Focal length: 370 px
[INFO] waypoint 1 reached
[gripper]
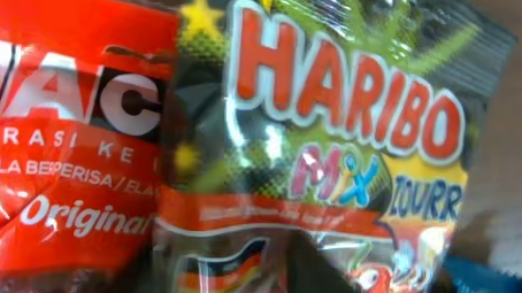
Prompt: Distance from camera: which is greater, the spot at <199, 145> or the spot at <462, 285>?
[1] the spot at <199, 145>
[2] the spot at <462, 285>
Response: 2

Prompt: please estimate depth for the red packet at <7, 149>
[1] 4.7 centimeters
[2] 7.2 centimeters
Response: 2

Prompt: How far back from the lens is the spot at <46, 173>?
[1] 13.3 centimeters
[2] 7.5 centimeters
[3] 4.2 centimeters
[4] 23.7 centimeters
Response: 2

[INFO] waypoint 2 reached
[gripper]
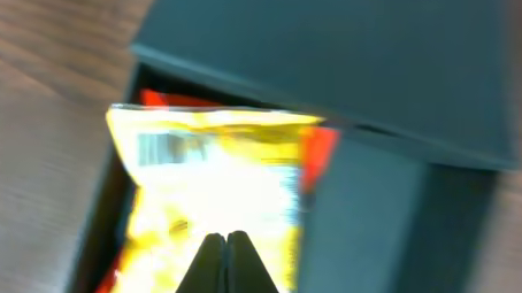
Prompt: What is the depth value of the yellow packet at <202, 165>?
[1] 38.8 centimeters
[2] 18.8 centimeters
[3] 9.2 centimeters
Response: 2

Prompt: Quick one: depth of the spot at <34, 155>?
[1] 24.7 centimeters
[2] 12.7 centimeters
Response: 1

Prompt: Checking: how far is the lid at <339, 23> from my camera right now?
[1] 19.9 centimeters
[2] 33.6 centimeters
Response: 1

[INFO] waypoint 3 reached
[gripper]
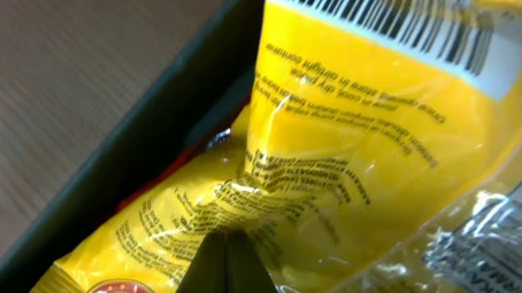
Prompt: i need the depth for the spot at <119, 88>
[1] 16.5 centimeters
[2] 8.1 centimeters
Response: 1

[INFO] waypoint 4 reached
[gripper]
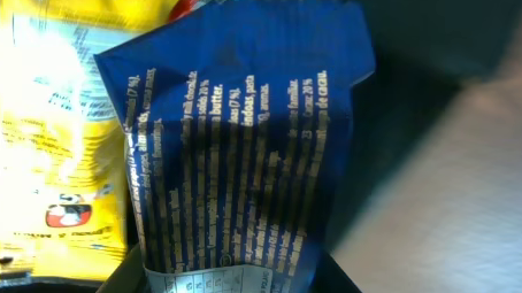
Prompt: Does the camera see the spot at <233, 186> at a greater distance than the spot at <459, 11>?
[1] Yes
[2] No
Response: 2

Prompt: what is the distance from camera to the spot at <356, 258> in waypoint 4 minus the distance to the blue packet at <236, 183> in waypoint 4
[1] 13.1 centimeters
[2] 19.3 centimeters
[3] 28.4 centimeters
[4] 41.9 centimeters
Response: 2

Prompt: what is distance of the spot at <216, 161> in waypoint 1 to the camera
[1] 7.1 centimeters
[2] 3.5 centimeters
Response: 1

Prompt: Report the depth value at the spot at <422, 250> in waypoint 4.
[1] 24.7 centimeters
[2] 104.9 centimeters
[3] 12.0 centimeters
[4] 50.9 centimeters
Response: 1

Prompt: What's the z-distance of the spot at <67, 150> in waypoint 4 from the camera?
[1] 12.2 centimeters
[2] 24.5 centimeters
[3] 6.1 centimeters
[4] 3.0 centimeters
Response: 1

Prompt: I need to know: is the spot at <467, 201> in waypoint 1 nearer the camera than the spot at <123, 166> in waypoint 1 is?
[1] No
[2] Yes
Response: 1

